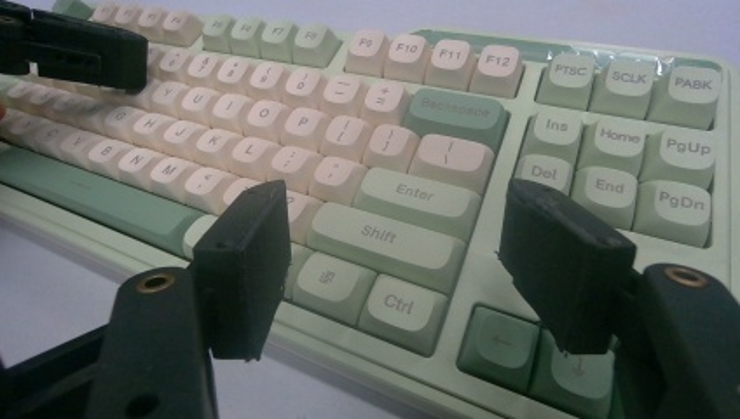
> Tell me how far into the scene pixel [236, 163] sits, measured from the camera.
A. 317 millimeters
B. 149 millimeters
B
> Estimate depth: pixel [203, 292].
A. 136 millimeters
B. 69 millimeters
B
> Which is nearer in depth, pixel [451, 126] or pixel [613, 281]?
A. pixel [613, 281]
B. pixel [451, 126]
A
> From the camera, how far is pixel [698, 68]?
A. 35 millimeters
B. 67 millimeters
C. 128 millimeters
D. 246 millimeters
C
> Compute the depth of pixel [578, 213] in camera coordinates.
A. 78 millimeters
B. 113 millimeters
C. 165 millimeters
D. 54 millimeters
A
